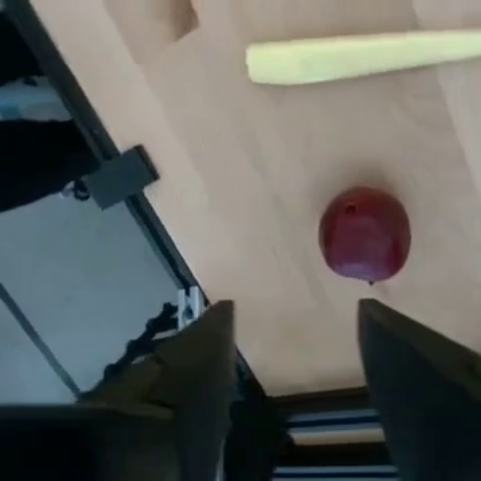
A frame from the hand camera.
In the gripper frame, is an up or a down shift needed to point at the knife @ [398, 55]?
Go up.

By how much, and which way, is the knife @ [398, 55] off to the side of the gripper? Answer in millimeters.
About 51 mm right.

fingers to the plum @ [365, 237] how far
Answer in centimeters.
About 10.3 cm straight-line.

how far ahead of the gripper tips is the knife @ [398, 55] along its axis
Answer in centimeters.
Something like 10.3 cm.

